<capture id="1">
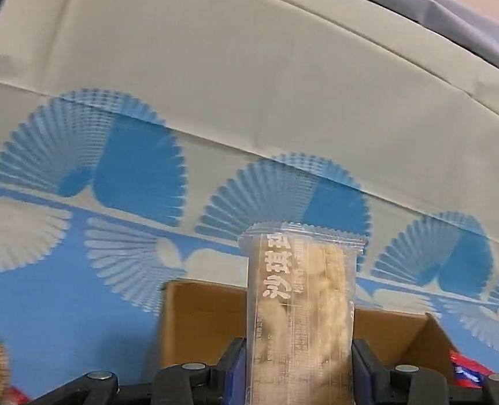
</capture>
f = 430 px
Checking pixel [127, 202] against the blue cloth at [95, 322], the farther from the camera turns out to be pixel [127, 202].
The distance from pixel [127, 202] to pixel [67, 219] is 8.9 cm.
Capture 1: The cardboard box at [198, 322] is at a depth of 37.2 cm.
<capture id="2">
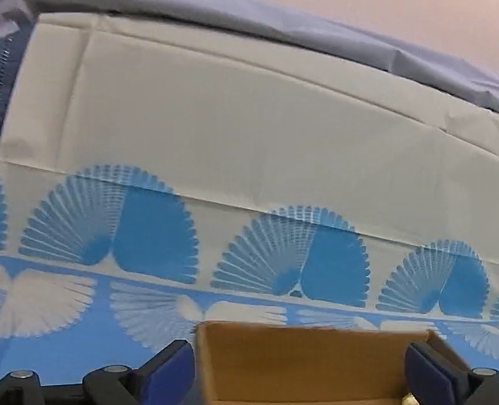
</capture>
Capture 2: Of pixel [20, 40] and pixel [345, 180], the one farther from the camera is pixel [345, 180].
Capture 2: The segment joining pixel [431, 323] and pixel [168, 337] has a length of 49.3 cm.
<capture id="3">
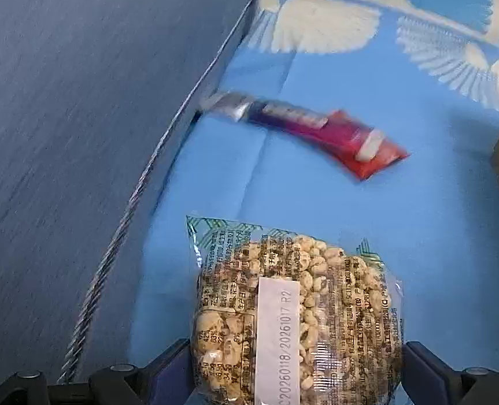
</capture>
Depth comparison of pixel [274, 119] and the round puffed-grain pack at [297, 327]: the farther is pixel [274, 119].
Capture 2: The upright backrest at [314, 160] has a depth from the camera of 68.6 cm.
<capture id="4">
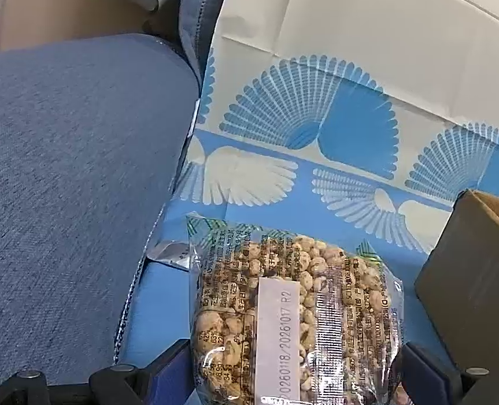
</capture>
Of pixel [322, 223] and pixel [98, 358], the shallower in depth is pixel [98, 358].
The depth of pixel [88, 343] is 16.8 cm.
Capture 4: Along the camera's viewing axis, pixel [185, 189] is 55.0 cm out.
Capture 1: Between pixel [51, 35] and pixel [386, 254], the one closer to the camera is pixel [51, 35].
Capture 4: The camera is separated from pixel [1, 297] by 10.8 cm.
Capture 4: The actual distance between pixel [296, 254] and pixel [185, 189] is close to 40.5 cm.
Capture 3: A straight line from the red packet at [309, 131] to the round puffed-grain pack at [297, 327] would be 24.1 cm long.
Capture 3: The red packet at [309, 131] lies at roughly 35.4 cm from the camera.
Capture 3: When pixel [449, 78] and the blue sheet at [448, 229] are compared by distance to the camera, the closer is the blue sheet at [448, 229].
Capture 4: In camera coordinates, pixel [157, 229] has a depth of 43.6 cm.
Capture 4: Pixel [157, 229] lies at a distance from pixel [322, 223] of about 22.6 cm.
